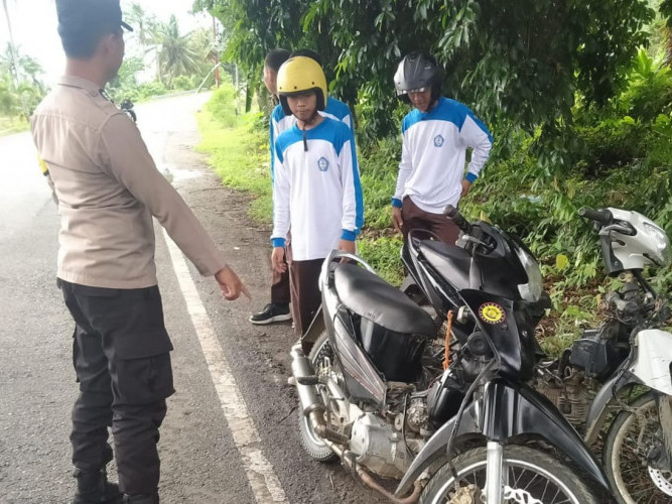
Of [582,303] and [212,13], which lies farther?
[212,13]

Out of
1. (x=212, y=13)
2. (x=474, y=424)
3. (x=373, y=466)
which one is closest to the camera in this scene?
(x=474, y=424)

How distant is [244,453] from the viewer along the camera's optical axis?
319 centimetres

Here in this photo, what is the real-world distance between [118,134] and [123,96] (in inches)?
2038

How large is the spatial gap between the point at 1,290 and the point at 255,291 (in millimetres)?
2311

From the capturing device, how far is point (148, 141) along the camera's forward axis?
1897 cm

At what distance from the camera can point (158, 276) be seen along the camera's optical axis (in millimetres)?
5933

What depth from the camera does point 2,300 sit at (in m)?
5.45

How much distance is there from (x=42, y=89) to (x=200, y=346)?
4494 cm

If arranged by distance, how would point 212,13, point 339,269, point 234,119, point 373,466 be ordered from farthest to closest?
point 234,119 → point 212,13 → point 339,269 → point 373,466

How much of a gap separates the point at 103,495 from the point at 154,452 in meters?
0.42

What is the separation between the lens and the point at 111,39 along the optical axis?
235 cm

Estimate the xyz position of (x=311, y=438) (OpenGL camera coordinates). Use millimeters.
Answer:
(-120, -927, -3130)

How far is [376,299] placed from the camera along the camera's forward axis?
2657 millimetres

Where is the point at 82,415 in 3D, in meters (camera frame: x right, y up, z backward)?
(-1.08, -0.69, -2.69)

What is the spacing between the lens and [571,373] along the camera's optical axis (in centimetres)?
261

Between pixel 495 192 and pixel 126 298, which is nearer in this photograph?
pixel 126 298

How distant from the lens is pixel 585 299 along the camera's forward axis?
462cm

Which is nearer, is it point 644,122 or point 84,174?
point 84,174

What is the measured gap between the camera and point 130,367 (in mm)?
2439

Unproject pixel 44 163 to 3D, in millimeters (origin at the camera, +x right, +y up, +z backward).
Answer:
(-1114, 337, -2424)

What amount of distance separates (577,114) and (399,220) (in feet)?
9.50

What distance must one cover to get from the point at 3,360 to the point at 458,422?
3.45 metres
